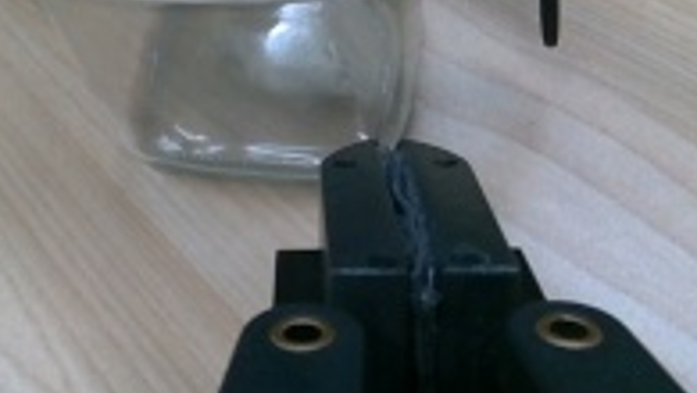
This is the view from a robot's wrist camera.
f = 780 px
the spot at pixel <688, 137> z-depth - 19 cm
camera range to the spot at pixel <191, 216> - 19 cm
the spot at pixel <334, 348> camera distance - 7 cm
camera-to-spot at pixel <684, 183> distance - 18 cm
